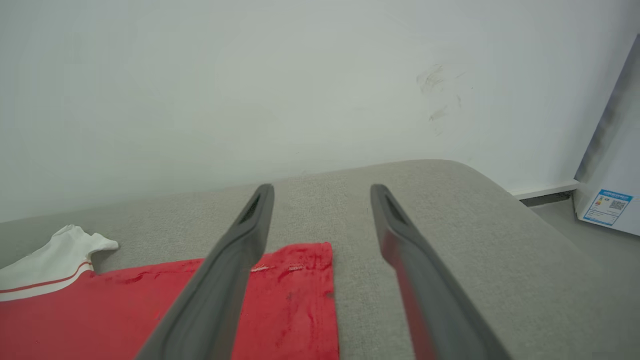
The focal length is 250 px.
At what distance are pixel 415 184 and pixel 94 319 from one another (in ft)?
1.42

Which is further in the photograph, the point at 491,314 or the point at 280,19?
the point at 280,19

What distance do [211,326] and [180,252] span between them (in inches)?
11.79

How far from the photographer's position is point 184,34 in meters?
0.47

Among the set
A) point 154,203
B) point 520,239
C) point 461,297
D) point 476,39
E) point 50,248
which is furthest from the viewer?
point 476,39

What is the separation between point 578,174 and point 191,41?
1145 millimetres

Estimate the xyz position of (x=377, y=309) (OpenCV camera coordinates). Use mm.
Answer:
(54, 121, 223)

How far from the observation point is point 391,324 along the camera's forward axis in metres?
0.21

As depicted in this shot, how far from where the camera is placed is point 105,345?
213 mm

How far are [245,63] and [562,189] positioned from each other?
1.00m

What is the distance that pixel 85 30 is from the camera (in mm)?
453

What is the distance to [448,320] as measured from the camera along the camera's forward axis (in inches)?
2.31

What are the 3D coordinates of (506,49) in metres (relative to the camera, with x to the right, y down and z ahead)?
(0.429, -0.291, 0.543)

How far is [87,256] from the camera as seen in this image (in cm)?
31.8

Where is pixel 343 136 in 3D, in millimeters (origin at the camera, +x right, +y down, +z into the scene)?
(62, -102, 611)

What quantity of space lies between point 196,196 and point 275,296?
295 mm

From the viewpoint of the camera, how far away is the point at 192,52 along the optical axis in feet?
1.61

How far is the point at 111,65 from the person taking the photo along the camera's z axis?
48.7cm

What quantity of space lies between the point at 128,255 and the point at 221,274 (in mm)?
342

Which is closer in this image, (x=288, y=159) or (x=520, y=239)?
(x=520, y=239)

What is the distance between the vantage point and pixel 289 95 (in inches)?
21.70

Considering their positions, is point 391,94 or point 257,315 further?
point 391,94

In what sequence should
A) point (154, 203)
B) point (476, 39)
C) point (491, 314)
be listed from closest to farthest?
1. point (491, 314)
2. point (154, 203)
3. point (476, 39)
